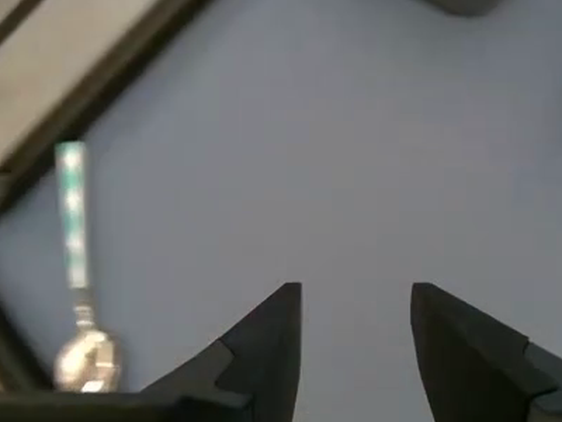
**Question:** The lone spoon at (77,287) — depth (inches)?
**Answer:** About 11.6 in.

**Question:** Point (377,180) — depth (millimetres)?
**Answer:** Looks like 264 mm.

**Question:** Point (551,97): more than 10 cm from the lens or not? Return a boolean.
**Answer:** True

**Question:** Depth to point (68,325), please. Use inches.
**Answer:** 11.5 in.

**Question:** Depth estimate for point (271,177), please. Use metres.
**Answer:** It's about 0.281 m away.

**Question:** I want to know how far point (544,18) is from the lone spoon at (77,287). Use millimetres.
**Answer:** Around 329 mm.

